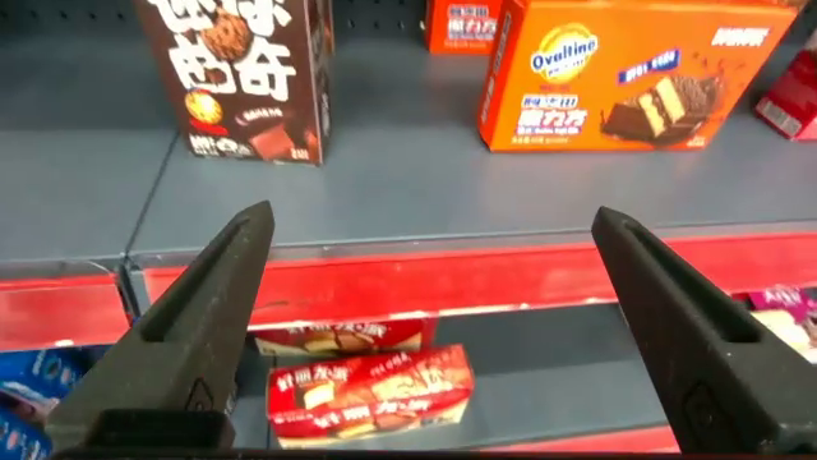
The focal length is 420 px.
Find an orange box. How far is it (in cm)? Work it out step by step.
Position in the image: (619, 74)
Edge pixels: (488, 75), (753, 75)
Size in pixels = 753 - 488 = 265 px
Real size ≈ 17.1 cm
Depth = focal length × real size / size in pixels = 420 × 17.1 / 265 = 27.1 cm
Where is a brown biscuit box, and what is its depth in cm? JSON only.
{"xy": [243, 50], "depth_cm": 22.1}
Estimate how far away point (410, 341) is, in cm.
57.1
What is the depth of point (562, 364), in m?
0.604
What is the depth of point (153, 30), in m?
0.217
